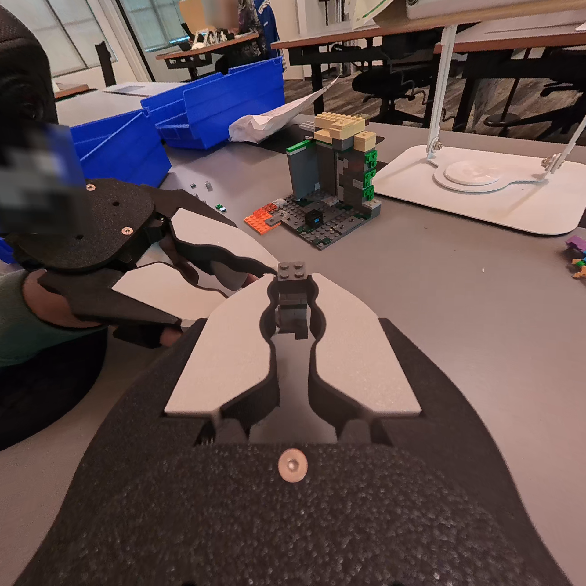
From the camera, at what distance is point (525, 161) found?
0.321 m

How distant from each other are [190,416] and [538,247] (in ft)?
1.039

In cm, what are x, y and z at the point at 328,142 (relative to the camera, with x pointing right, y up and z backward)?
(3.9, 16.6, -27.1)

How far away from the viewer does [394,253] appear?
25.7cm

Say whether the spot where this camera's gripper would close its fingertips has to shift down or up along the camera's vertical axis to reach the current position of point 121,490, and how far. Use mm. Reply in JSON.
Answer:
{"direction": "down", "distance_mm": 48}

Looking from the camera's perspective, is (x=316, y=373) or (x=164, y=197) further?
(x=164, y=197)

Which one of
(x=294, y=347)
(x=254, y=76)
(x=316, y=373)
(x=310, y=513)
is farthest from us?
(x=254, y=76)

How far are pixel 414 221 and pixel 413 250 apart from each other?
52 millimetres

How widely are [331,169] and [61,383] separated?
347 millimetres

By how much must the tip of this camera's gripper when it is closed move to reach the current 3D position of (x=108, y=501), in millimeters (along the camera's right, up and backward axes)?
(-36, -49, 96)

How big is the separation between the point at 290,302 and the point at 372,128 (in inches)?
20.49

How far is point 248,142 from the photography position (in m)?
0.564

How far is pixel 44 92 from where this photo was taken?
10.2 cm

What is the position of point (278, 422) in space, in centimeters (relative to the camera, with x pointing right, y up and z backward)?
(-1.0, -8.9, -16.9)

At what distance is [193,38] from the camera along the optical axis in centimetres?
258.3

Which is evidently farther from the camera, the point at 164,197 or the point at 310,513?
the point at 164,197

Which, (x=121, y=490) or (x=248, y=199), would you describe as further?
(x=248, y=199)

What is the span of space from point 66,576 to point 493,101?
347.6 cm

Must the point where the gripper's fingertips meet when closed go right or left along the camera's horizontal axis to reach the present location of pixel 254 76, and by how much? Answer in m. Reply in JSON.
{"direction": "left", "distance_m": 0.086}

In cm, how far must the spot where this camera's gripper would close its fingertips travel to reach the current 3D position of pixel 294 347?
8.1

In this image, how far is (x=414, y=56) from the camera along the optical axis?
4.644 ft

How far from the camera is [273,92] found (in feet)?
1.956

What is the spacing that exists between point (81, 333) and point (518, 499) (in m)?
0.259

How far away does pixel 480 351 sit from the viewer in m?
0.178

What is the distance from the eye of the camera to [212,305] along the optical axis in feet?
0.453

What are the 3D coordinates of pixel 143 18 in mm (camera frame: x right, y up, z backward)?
(-2838, 5231, -4680)

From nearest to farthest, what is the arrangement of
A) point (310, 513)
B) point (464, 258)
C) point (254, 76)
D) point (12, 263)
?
point (310, 513) < point (464, 258) < point (12, 263) < point (254, 76)
